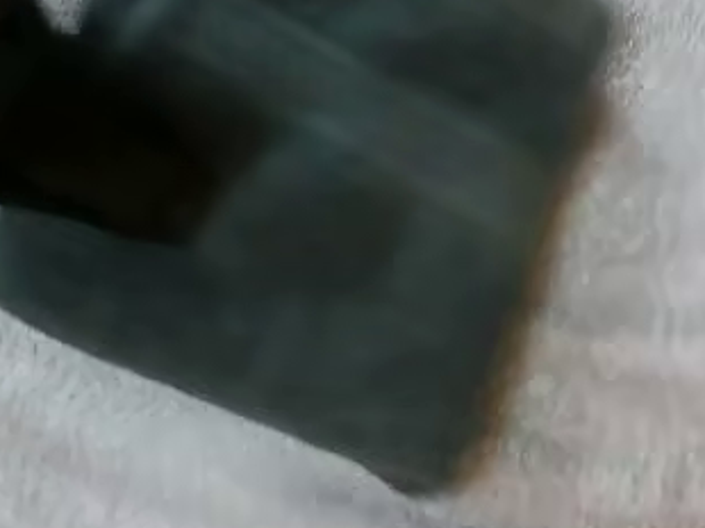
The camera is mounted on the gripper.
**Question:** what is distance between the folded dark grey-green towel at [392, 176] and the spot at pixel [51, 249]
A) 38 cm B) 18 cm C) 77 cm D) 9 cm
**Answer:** D)

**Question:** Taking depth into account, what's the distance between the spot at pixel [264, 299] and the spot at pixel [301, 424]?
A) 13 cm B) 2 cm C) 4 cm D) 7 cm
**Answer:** C)

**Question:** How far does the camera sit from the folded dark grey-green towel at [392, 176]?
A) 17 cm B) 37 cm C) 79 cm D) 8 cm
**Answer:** B)

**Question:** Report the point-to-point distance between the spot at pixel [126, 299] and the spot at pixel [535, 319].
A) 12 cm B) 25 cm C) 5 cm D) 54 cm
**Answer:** A)

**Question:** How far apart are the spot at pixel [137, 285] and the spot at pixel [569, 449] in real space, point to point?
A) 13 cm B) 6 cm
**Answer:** A)

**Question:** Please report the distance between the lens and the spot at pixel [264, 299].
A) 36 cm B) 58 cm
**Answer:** A)

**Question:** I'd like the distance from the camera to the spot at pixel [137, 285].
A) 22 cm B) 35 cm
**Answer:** B)

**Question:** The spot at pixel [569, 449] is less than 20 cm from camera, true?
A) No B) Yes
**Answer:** A)

